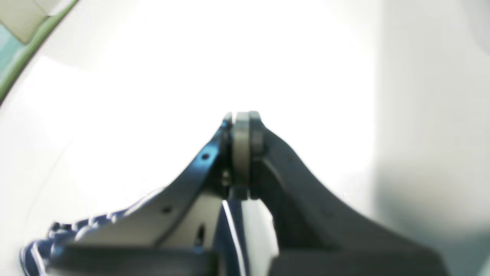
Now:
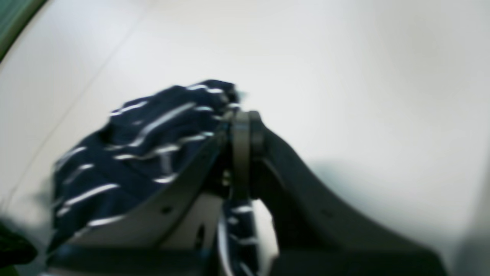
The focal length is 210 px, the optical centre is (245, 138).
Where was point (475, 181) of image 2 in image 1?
[362, 171]
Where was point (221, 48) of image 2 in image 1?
[172, 107]
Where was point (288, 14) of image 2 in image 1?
[218, 73]
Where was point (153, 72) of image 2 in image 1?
[120, 134]
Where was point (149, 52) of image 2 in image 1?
[115, 119]
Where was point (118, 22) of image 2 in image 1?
[86, 98]
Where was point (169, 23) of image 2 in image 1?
[129, 93]
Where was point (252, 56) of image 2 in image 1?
[196, 109]
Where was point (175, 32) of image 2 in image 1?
[134, 99]
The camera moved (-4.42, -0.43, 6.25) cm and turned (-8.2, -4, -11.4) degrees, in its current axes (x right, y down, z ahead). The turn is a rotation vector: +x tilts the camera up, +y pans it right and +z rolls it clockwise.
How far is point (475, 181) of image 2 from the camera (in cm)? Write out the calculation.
Match in image 1: (362, 171)
Lens distortion: small
With the camera's turn undone = (362, 171) rotated by (8.2, 4, 11.4) degrees = (373, 166)
Disparity in x = 373 − 475 = -102 px
Pixels from centre = 373 − 245 = 128 px
Depth = (focal length × move right − pixels from centre × move ahead) ÷ disparity = (210 × (-4.42) − 128 × 6.25) ÷ (-102) = (-928.2 − 800) ÷ (-102) = -1728.2 ÷ (-102) = 16.9 cm
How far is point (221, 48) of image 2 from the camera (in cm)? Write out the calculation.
Match in image 1: (172, 107)
Lens distortion: small
With the camera's turn undone = (172, 107) rotated by (8.2, 4, 11.4) degrees = (196, 64)
Disparity in x = 196 − 221 = -25 px
Pixels from centre = 196 − 245 = -49 px
Depth = (focal length × move right − pixels from centre × move ahead) ÷ disparity = (210 × (-4.42) − (-49) × 6.25) ÷ (-25) = (-928.2 − (-306.25)) ÷ (-25) = -621.95 ÷ (-25) = 24.9 cm
